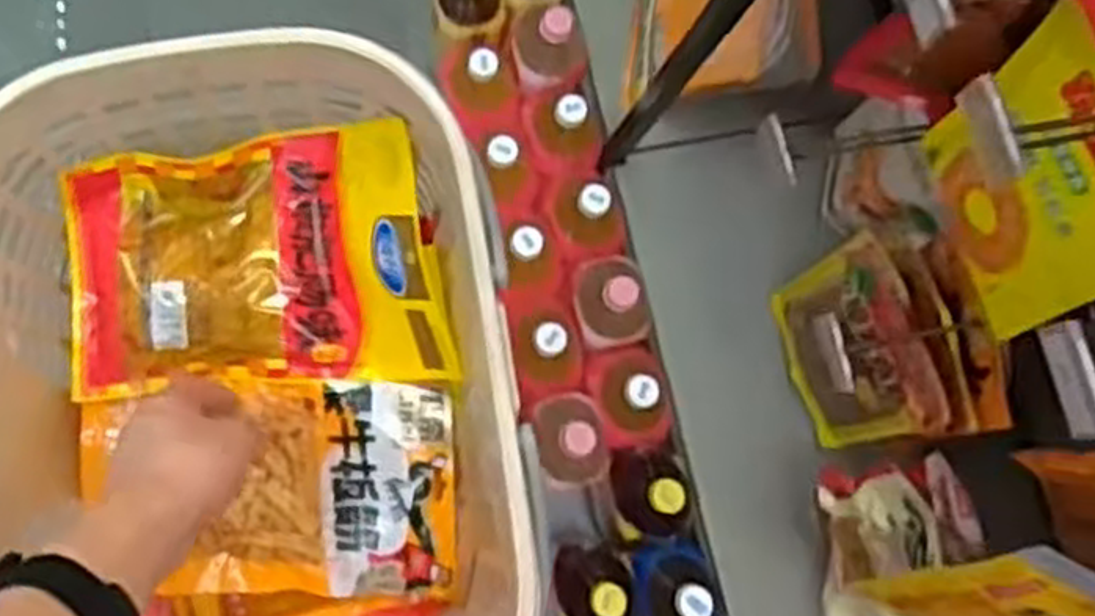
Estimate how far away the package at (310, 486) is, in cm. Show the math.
Edges: (80, 489), (455, 489)
True span: about 24.1 cm
Span in the image = 455 - 80 = 375 px
Focal length: about 1110 px
Depth = focal length * true span / span in the image = 1110 * 24.1 / 375 = 71.3 cm
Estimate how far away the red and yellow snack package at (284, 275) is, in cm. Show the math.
Edges: (68, 262), (439, 265)
True span: about 23.5 cm
Span in the image = sqrt((439 - 68)^2 + (265 - 262)^2) = 371 px
Depth = focal length * true span / span in the image = 1110 * 23.5 / 371 = 70.3 cm
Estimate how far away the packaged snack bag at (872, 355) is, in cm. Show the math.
Edges: (842, 242), (927, 438)
True span: about 19.4 cm
Span in the image = sqrt((927 - 842)^2 + (438 - 242)^2) = 214 px
Depth = focal length * true span / span in the image = 1110 * 19.4 / 214 = 100.6 cm
